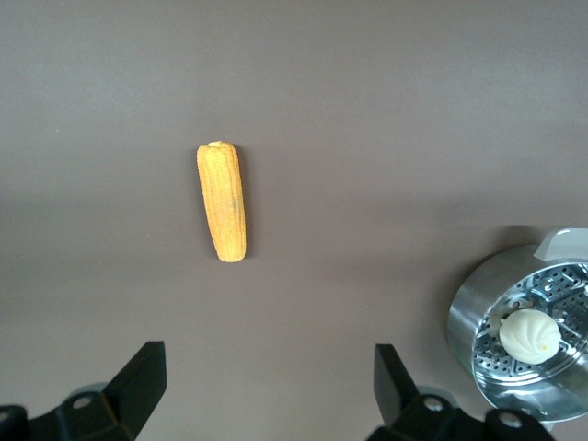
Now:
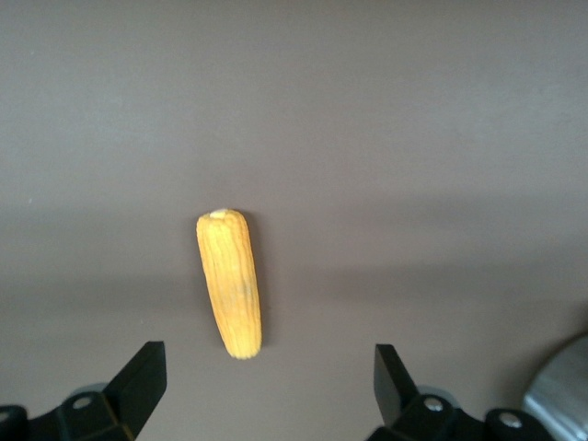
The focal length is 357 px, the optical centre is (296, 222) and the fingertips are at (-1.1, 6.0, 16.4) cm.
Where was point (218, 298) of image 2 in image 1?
[212, 211]
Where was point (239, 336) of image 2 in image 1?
[229, 243]
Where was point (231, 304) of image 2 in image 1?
[223, 215]
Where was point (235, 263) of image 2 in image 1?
[227, 182]
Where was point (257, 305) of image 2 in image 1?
[243, 219]
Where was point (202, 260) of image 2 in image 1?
[201, 180]
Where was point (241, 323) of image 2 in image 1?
[230, 232]
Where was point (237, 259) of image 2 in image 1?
[229, 179]
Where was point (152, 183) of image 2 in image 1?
[160, 120]
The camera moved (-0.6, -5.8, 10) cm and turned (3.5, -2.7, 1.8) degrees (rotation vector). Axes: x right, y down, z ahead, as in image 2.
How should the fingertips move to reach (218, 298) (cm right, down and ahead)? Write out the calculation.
Match in image 1: (212, 211)
Lens distortion: small
Corrected for the turn = (212, 211) rotated by (-3.5, 2.7, -1.8) degrees = (230, 235)
Disparity in y = 235 − 298 = -63 px
Pixels from centre = 235 − 222 = 13 px
Depth = (focal length × move down − pixels from centre × move ahead) ÷ disparity = (357 × (-5.8) − 13 × 10) ÷ (-63) = (-2070.6 − 130) ÷ (-63) = -2200.6 ÷ (-63) = 34.9 cm
Right of the camera = (x − centre x) × depth ÷ focal length = (218 − 296) × 34.9 ÷ 357 = -7.6 cm
Down from the camera = (y − centre y) × depth ÷ focal length = (298 − 222) × 34.9 ÷ 357 = 7.4 cm
Offset = (right, down, depth) − fingertips = (-7.6, 7.4, 34.9) − (-1.1, 6.0, 16.4) = (-6.5, 1.4, 18.5) cm
Between the fingers? no
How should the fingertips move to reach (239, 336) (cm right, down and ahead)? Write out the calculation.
Match in image 1: (229, 243)
Lens distortion: small
Corrected for the turn = (229, 243) rotated by (-3.5, 2.7, -1.8) degrees = (247, 267)
Disparity in y = 267 − 336 = -69 px
Pixels from centre = 267 − 222 = 45 px
Depth = (focal length × move down − pixels from centre × move ahead) ÷ disparity = (357 × (-5.8) − 45 × 10) ÷ (-69) = (-2070.6 − 450) ÷ (-69) = -2520.6 ÷ (-69) = 36.5 cm
Right of the camera = (x − centre x) × depth ÷ focal length = (239 − 296) × 36.5 ÷ 357 = -5.8 cm
Down from the camera = (y − centre y) × depth ÷ focal length = (336 − 222) × 36.5 ÷ 357 = 11.7 cm
Offset = (right, down, depth) − fingertips = (-5.8, 11.7, 36.5) − (-1.1, 6.0, 16.4) = (-4.7, 5.7, 20.1) cm
Between the fingers? no
